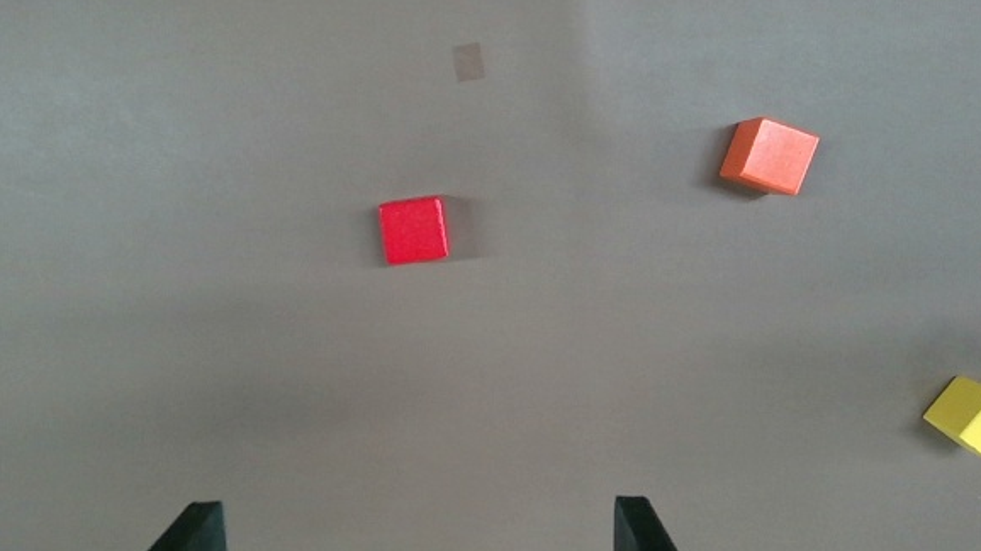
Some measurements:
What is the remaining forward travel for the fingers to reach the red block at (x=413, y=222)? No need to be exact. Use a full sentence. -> The axial distance from the jaws to the red block at (x=413, y=222) is 37 cm.
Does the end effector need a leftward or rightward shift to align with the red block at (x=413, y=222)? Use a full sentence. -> Relative to my fingers, the red block at (x=413, y=222) is on my left.
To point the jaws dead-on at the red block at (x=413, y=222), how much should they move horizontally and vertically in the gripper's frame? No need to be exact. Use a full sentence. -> To line the gripper up with the red block at (x=413, y=222) in its own frame, it should move 3 cm left and 6 cm up.
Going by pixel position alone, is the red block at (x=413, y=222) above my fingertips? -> Yes.
